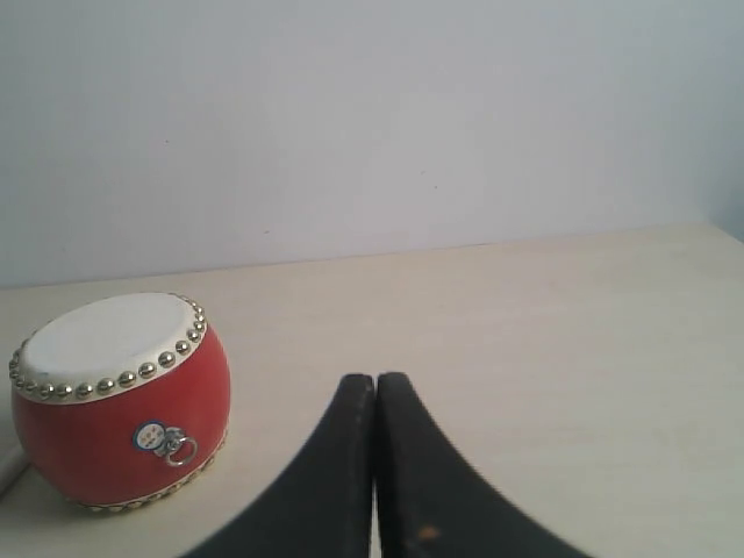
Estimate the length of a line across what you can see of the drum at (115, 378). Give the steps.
Actual span ≈ 14.3 cm
Opposite edges: (87, 305), (161, 497)
Span in pixels = √((161 − 87)² + (497 − 305)²) = 206 px
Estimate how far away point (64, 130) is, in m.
0.635
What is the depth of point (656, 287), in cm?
58.3
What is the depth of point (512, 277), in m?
0.626
